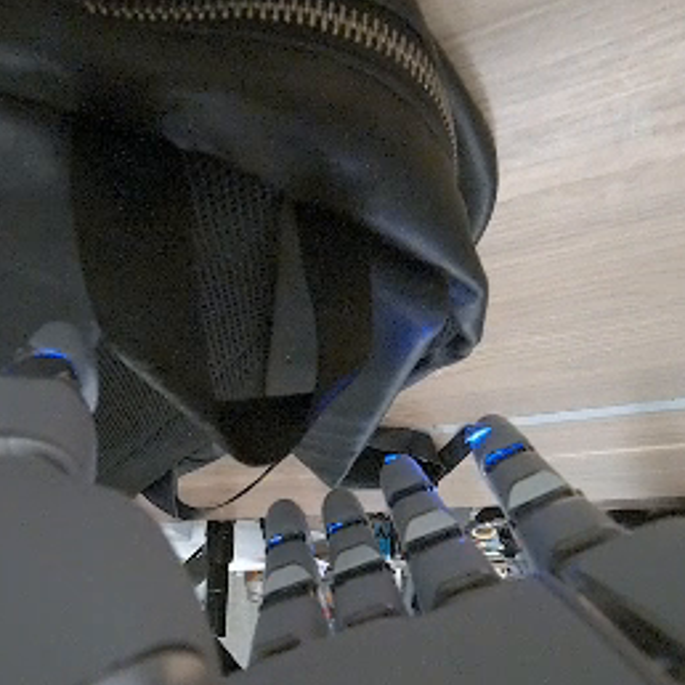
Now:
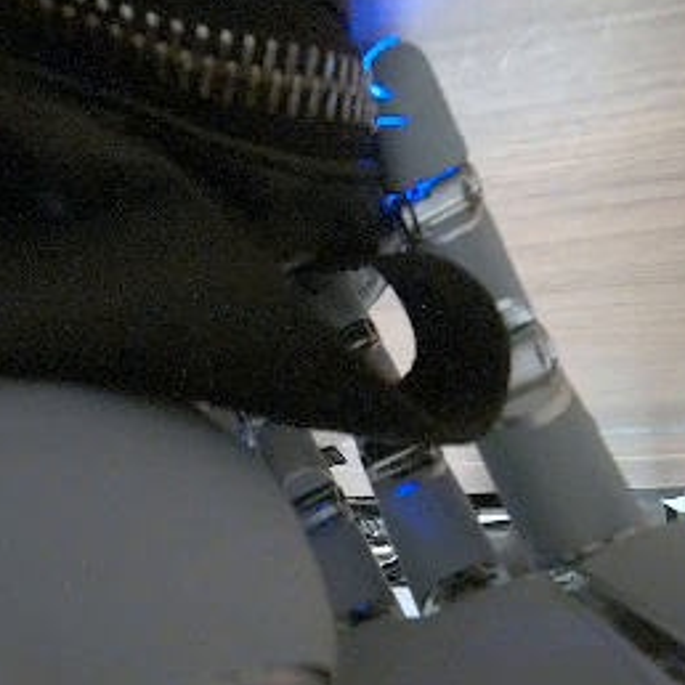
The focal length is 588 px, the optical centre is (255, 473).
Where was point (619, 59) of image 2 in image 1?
[639, 6]
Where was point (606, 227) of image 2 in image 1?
[675, 145]
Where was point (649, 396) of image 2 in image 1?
out of view
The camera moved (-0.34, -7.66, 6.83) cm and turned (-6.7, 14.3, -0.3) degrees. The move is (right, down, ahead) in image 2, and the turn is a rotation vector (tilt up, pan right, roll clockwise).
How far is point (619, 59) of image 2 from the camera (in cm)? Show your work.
Same point in image 1: (639, 6)
Lens distortion: small, but non-square pixels can throw off triangulation
Depth ≈ 12.7 cm
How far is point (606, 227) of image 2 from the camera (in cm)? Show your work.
Same point in image 1: (675, 145)
Lens distortion: small, but non-square pixels can throw off triangulation
Depth ≈ 18.4 cm
